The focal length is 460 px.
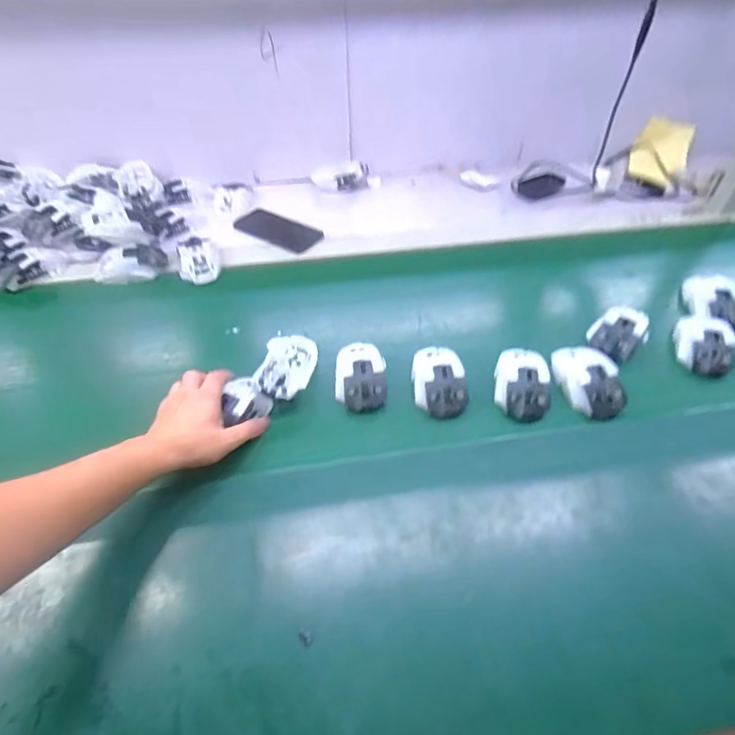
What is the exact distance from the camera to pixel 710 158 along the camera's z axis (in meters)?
1.053

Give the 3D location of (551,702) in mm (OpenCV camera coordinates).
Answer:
(156, 283, 390)

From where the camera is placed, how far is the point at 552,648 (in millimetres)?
424

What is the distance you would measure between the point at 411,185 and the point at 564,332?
45.7cm

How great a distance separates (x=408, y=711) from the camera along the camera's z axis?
0.394m

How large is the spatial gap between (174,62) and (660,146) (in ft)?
3.370

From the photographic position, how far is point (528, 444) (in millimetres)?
578

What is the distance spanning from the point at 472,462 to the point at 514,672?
8.59 inches

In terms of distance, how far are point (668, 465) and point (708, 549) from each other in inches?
4.01

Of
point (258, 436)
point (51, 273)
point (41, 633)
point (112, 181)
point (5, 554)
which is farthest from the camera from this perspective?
point (112, 181)

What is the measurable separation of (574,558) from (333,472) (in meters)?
0.279

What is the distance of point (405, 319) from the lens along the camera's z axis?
730 mm

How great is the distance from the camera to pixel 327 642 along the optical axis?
0.441m

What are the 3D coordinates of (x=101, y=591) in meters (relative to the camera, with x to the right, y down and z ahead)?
(-0.255, 0.214, 0.450)

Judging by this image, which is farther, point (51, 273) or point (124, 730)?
point (51, 273)

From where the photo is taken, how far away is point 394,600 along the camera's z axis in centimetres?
46.4

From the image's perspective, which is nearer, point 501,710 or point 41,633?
point 501,710

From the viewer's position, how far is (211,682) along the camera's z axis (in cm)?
41.4

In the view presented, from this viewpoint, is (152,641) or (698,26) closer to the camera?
(152,641)

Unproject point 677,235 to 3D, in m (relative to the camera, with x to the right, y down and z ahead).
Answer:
(0.572, -0.244, 0.844)

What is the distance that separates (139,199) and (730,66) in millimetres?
1172

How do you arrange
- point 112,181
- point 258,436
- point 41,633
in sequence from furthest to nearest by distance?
point 112,181
point 258,436
point 41,633

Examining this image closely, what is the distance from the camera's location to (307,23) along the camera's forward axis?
832 millimetres
